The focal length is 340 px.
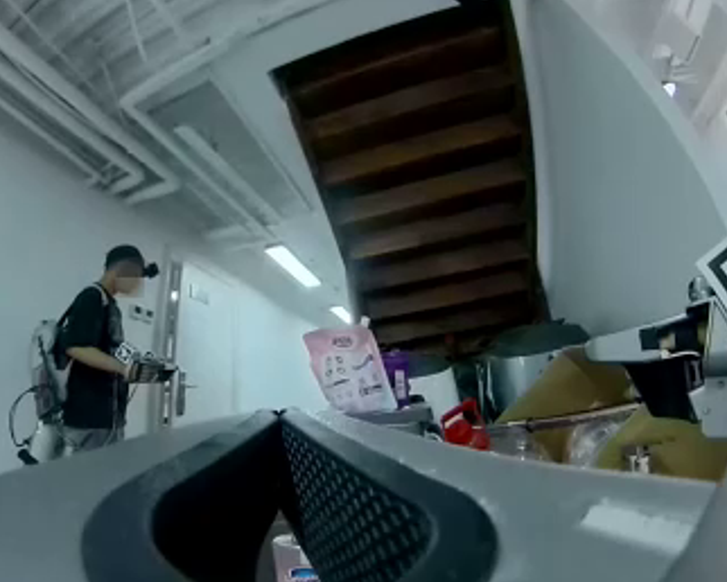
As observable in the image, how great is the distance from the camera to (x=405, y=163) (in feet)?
6.219

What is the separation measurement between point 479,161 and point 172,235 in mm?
2364

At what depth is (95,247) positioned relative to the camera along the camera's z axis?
5.615ft

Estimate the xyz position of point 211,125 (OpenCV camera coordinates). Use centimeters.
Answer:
(-99.2, -110.6, 192.5)

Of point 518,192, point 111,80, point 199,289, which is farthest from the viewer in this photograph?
point 199,289

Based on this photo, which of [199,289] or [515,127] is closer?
[515,127]

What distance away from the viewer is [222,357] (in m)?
2.837

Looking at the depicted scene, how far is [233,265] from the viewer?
3285 millimetres

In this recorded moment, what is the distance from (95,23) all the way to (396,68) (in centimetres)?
164.5

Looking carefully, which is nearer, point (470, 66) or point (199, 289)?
point (470, 66)

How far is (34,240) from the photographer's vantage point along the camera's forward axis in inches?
51.21

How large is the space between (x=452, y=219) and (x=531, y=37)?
121.5cm

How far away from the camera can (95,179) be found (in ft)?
5.317

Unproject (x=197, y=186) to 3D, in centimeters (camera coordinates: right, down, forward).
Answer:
(-120.9, -76.3, 220.7)

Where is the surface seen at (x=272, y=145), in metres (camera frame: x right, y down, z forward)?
(-0.555, -0.916, 1.944)

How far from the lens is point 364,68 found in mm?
1551

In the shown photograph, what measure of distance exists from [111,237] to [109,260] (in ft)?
2.157

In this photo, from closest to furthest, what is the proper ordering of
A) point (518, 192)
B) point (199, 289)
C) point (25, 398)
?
point (25, 398), point (518, 192), point (199, 289)

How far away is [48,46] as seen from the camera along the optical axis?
100.7 cm

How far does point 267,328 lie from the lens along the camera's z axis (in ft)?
12.232

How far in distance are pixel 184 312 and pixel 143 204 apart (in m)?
0.925

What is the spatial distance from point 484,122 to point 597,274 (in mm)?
1055

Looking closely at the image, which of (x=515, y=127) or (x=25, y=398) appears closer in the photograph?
(x=25, y=398)
